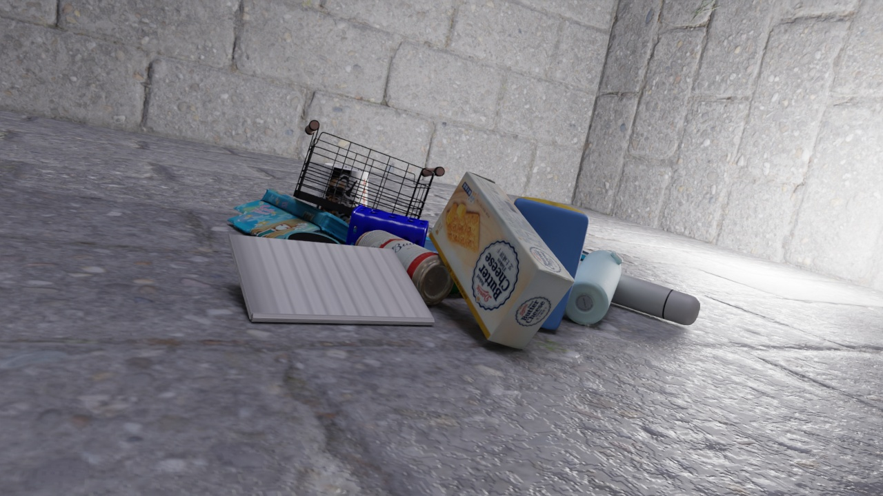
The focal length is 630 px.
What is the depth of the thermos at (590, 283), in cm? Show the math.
Edges: (605, 250), (580, 324)
Real size parallel to the image plane ≈ 11.9 cm
Size in the image = √((605 - 580)² + (324 - 250)²) = 78 px
Depth = focal length · real size / size in the image = 630 · 11.9 / 78 = 96.1 cm
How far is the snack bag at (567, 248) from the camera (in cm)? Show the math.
Edges: (526, 197), (556, 329)
Real size parallel to the image plane ≈ 18.8 cm
Size in the image = √((556 - 526)² + (329 - 197)²) = 135 px
Depth = focal length · real size / size in the image = 630 · 18.8 / 135 = 87.7 cm
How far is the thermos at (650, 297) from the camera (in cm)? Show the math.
Edges: (616, 288), (699, 313)
Real size parallel to the image plane ≈ 14.4 cm
Size in the image = √((699 - 616)² + (313 - 288)²) = 87 px
Depth = focal length · real size / size in the image = 630 · 14.4 / 87 = 104.3 cm
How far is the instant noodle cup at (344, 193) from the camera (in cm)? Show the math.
Edges: (342, 166), (343, 220)
Real size parallel to the image plane ≈ 10.5 cm
Size in the image = √((343 - 342)² + (220 - 166)²) = 54 px
Depth = focal length · real size / size in the image = 630 · 10.5 / 54 = 122.5 cm
